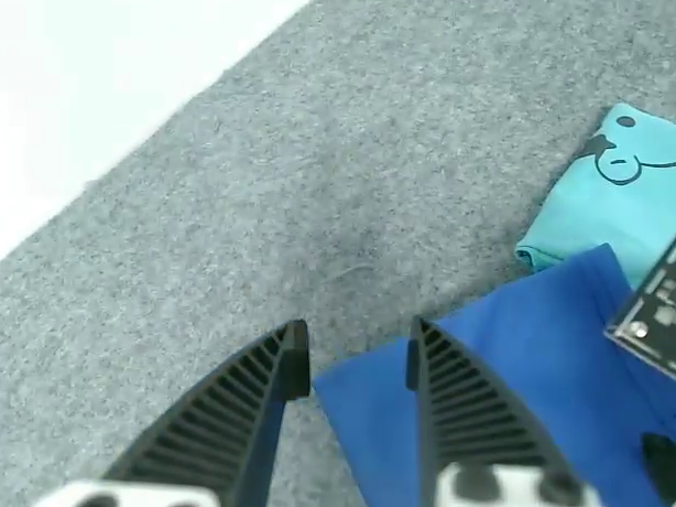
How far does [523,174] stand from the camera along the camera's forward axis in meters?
0.342

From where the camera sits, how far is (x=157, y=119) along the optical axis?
402 millimetres

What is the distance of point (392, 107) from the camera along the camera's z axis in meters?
0.382

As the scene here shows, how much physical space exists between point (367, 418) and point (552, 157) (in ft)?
0.718

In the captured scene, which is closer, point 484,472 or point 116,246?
point 484,472

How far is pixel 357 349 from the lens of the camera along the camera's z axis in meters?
0.303

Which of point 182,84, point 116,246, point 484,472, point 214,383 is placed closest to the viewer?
point 484,472

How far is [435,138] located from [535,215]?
0.301ft

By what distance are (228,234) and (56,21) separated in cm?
16.9

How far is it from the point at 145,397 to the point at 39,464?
0.234 ft

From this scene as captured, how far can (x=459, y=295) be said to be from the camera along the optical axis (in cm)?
30.9

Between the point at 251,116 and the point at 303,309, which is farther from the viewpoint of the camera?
the point at 251,116

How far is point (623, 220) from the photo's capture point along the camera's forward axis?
11.36 inches

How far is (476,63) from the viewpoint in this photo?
0.392 metres

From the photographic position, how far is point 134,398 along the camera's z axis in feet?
1.006

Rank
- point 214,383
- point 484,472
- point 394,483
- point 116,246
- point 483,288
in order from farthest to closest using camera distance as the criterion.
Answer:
point 116,246 → point 483,288 → point 394,483 → point 214,383 → point 484,472

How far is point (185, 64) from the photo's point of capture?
1.297ft

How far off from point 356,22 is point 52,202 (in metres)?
0.285

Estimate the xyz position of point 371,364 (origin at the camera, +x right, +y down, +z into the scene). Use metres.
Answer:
(0.019, 0.061, 0.276)

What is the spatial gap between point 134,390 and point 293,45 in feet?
0.983

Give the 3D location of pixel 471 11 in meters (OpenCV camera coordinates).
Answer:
(0.112, -0.203, 0.418)

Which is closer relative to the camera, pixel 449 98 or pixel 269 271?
pixel 269 271

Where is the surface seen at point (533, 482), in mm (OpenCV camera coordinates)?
(29, 34, 75)
